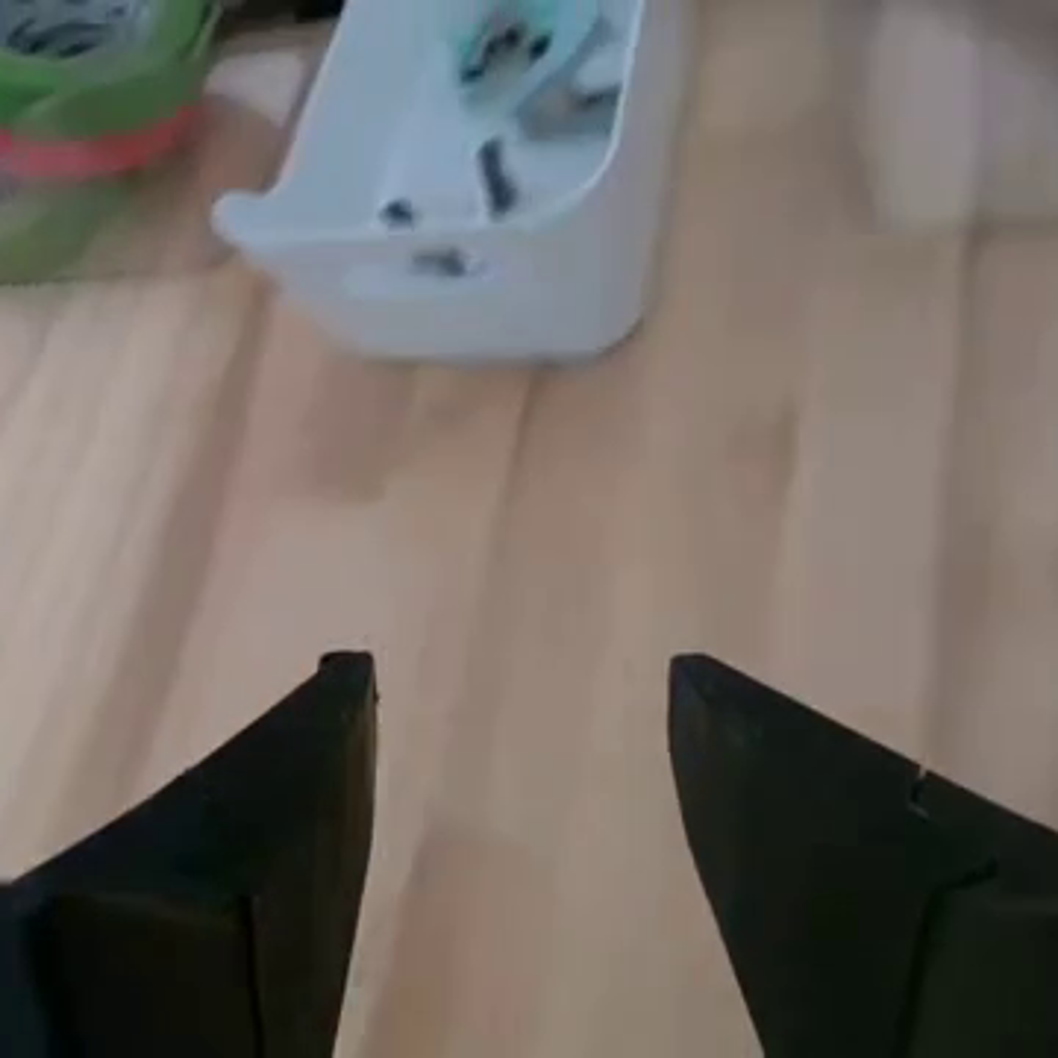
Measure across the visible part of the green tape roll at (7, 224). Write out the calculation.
Physical size ~ 5.1 cm
Edges: (1, 282), (25, 185)
Size in pixels = sqrt((25 - 1)**2 + (282 - 185)**2) = 100 px
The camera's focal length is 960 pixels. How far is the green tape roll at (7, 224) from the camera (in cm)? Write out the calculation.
Depth = focal length * physical size / size in pixels = 960 * 5.1 / 100 = 49.0 cm
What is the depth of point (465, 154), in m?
0.40
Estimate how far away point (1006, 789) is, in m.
0.24
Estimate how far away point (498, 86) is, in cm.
40.1
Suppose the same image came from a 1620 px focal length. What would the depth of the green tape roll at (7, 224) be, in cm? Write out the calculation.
Depth = focal length * physical size / size in pixels = 1620 * 5.1 / 100 = 82.6 cm
